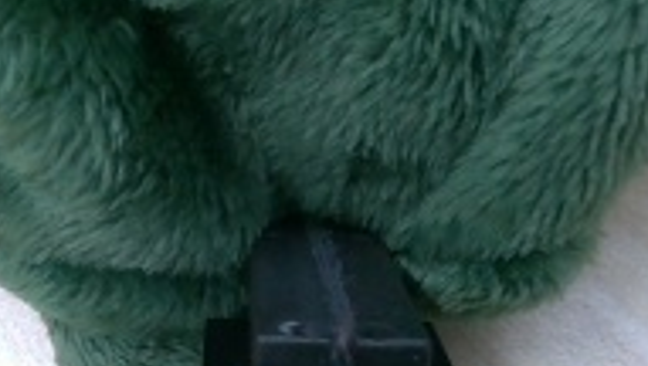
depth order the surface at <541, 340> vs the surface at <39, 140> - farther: The surface at <541, 340>.
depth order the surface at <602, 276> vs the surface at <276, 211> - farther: The surface at <602, 276>.
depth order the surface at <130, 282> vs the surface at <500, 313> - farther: The surface at <500, 313>.
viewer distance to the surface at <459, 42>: 8.2 cm.
